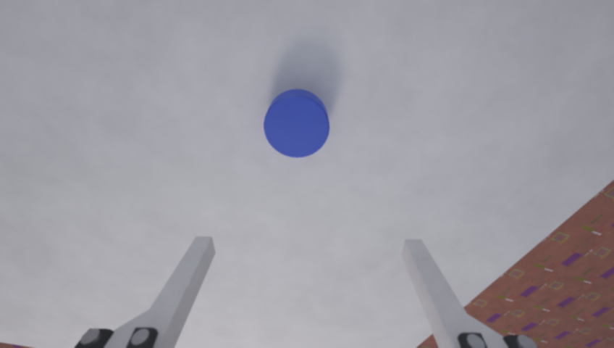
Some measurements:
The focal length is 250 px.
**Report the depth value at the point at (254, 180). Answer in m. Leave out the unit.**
0.267

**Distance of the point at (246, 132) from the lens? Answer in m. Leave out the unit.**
0.240

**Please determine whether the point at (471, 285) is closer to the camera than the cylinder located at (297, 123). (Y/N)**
N

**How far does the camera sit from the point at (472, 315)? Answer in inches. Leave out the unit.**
57.5

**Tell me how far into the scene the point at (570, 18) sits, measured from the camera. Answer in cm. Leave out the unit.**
19.4

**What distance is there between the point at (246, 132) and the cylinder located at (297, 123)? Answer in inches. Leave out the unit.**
2.2

